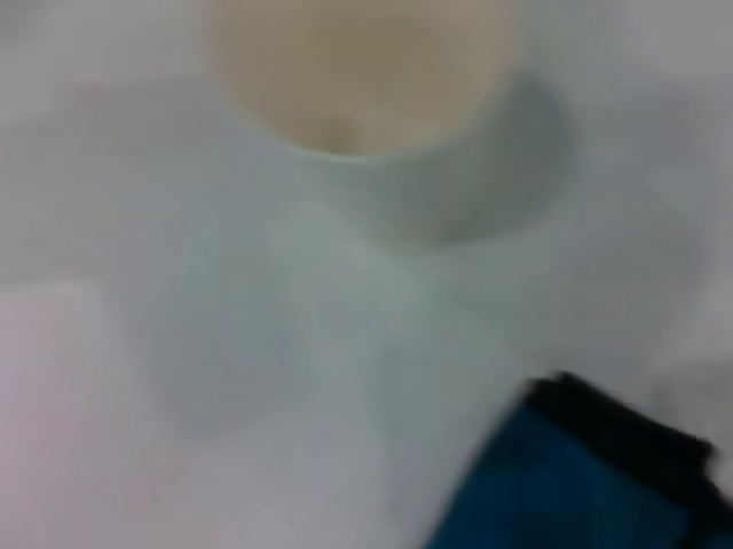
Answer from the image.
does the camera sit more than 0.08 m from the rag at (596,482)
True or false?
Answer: true
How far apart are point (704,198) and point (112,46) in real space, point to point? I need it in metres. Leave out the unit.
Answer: 0.229
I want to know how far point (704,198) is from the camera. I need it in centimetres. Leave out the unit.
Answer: 23.3
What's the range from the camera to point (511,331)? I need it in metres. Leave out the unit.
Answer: 0.226
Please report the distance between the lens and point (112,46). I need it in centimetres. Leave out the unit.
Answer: 28.0
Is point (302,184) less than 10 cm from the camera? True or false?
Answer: false
